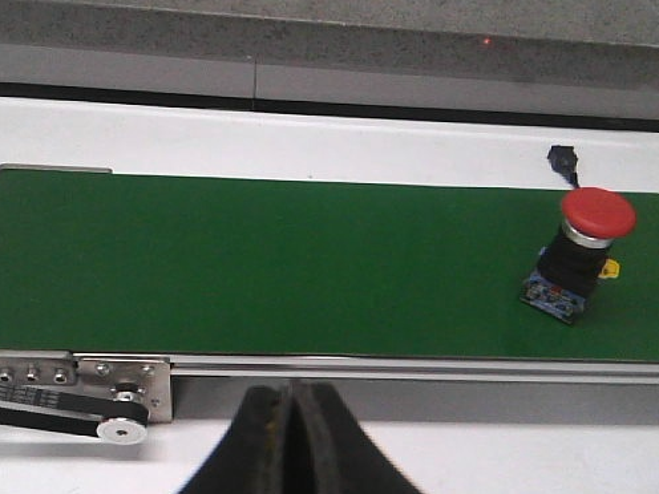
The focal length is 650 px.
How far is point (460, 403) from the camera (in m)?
0.435
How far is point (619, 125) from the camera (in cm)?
65.9
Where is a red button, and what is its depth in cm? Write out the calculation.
Position in the image: (599, 214)
Endpoints: (564, 213), (635, 213)
Size in pixels = 635 - 564 = 71 px
Actual size ≈ 3.8 cm
Distance = focal length × actual size / size in pixels = 650 × 3.8 / 71 = 34.8 cm
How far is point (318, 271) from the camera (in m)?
0.406
